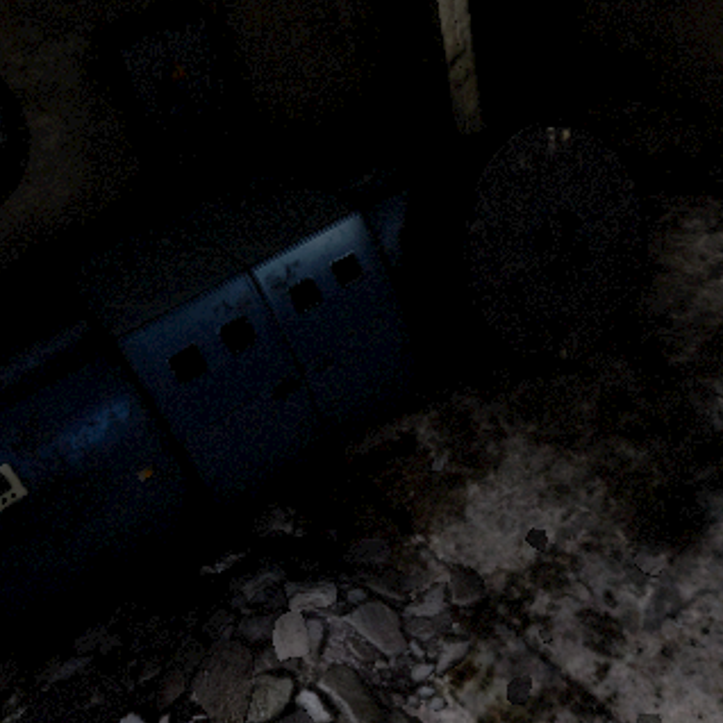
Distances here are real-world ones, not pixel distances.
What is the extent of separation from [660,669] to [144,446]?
12.5 ft

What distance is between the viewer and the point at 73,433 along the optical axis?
529cm

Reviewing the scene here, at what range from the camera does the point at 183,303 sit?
213 inches

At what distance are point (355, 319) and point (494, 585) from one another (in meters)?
2.31

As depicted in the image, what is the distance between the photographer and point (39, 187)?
9671mm

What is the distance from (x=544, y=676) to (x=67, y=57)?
8.66 m

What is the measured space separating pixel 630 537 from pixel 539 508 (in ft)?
2.33

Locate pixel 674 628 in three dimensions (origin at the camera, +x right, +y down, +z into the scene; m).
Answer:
(2.07, 1.74, 4.71)

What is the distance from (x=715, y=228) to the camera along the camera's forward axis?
7683 millimetres

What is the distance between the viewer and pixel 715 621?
4672 mm

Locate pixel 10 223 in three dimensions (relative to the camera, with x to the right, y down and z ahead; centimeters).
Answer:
(-438, -179, 968)

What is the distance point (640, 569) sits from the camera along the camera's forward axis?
16.6ft

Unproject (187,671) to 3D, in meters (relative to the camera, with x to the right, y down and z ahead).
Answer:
(-1.08, 1.97, 4.99)

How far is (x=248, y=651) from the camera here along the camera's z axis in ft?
15.8

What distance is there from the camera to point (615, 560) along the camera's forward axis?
5154 millimetres

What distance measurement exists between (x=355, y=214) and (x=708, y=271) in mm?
3875

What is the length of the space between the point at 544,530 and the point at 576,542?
0.25 meters

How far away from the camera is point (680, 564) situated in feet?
16.4
